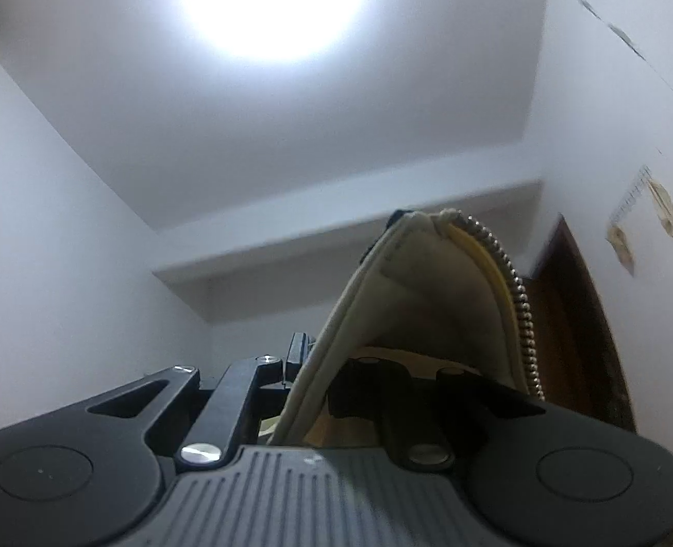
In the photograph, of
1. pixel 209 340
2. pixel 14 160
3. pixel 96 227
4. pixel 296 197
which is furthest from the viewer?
pixel 209 340

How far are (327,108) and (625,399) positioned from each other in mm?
2276

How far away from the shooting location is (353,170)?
7.934 feet

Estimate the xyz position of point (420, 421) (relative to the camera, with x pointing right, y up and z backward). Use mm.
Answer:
(16, -28, -69)

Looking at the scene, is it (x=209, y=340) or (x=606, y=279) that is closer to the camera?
(x=606, y=279)

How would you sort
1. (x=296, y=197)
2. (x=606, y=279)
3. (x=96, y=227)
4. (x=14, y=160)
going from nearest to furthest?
(x=14, y=160)
(x=606, y=279)
(x=96, y=227)
(x=296, y=197)

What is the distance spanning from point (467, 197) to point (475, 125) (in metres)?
0.461

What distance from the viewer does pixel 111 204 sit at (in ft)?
7.141

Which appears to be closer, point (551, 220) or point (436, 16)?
point (436, 16)

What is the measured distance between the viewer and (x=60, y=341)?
152.1 cm

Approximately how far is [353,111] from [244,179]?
82.7cm

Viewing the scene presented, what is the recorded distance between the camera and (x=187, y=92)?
1734 millimetres

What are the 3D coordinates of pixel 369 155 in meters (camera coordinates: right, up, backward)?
(0.212, 0.731, -2.323)

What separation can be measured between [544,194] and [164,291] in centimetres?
270.7

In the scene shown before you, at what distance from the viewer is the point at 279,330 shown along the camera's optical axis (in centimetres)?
301.8

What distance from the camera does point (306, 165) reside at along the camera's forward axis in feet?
7.645

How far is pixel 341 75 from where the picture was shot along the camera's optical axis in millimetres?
1804

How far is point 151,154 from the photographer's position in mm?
2047

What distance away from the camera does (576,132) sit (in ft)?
5.258

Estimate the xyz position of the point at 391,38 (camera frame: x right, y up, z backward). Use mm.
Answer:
(288, 1147, -1637)

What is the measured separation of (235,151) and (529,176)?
184.1 cm

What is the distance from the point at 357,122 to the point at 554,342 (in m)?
1.899
